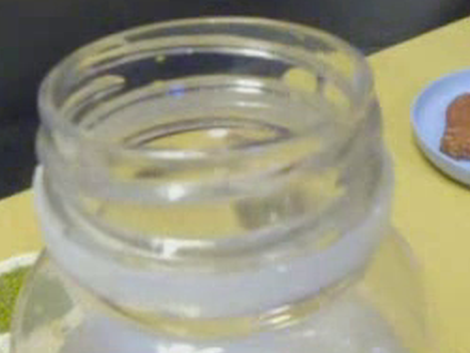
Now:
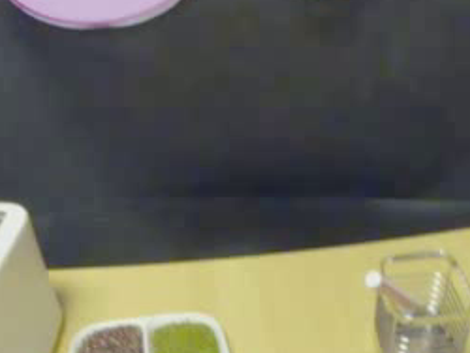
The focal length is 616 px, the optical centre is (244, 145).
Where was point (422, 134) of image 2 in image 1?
out of view
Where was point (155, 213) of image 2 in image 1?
out of view
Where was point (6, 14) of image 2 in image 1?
out of view
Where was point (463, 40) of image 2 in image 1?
out of view
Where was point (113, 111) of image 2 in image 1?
out of view
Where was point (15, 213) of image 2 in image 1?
out of view
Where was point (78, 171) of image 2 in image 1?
out of view
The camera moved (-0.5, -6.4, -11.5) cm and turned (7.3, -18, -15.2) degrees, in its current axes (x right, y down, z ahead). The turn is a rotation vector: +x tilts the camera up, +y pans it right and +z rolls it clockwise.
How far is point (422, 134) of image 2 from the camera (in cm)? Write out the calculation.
Same point in image 1: out of view, so can't triangulate
Estimated depth ≈ 81.5 cm
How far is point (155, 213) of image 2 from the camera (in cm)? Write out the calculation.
Same point in image 1: out of view, so can't triangulate
Estimated depth ≈ 84.2 cm
